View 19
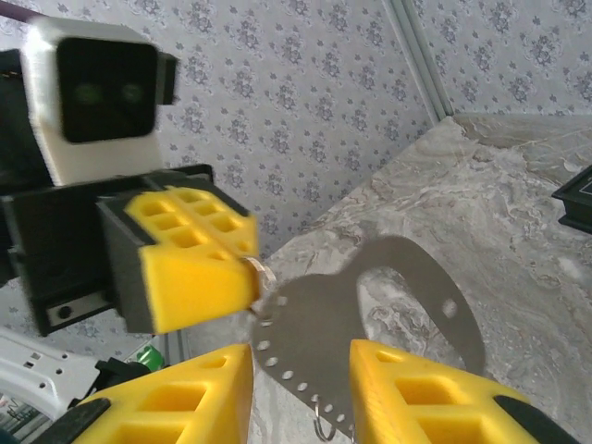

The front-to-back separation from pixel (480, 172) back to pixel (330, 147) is 20.4 cm.
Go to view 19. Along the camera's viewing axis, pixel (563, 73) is 55.4 cm out.
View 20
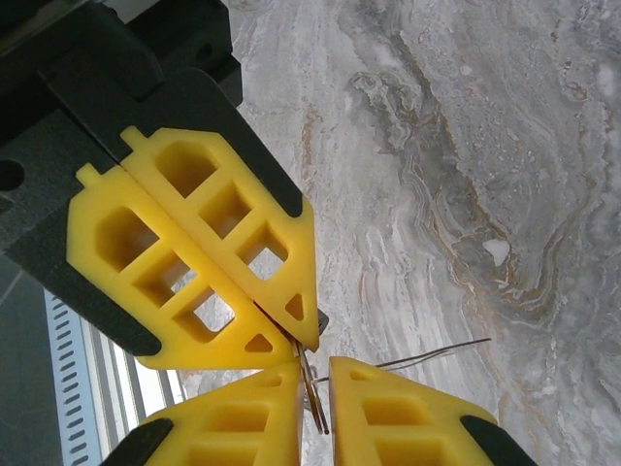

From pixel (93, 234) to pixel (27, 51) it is 3.5 cm.
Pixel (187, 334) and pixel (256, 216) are 2.9 cm apart.
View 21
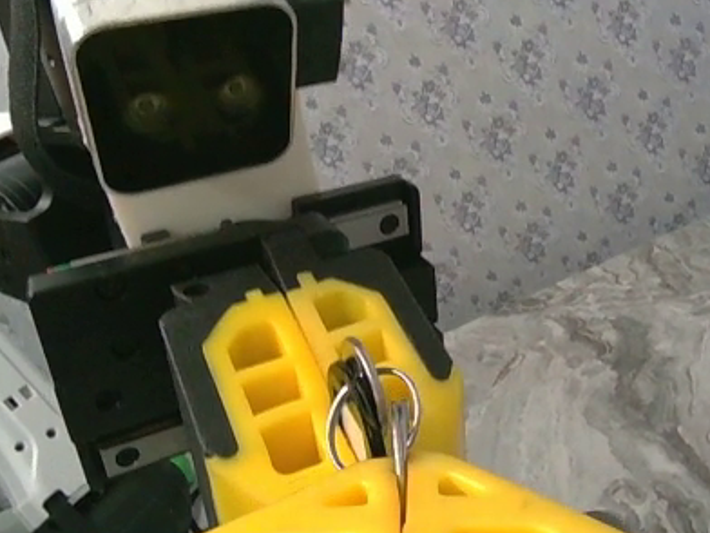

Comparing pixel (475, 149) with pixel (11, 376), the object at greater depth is pixel (475, 149).
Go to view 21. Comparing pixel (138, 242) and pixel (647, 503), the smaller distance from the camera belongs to pixel (138, 242).
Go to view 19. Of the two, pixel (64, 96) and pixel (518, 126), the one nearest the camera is pixel (64, 96).
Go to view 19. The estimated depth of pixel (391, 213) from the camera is 61.8 cm.
